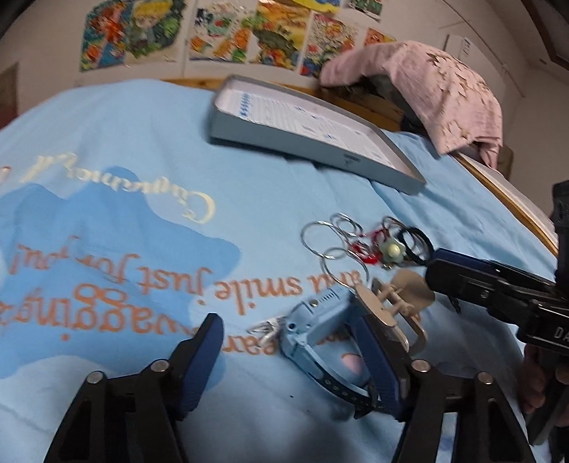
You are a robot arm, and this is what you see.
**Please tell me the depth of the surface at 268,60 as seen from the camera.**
I'd say 946 mm.

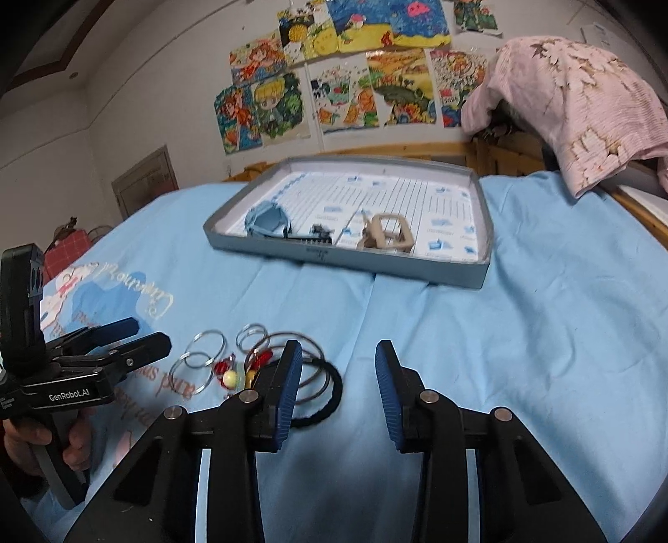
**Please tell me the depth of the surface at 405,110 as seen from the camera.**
I'd say 887 mm.

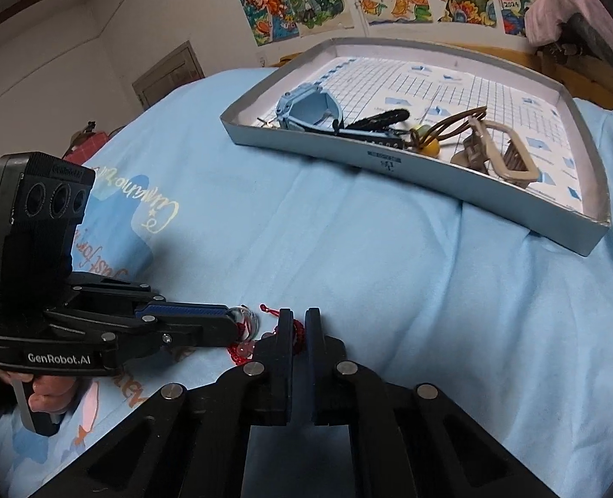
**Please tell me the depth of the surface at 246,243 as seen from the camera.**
I'd say 179 mm.

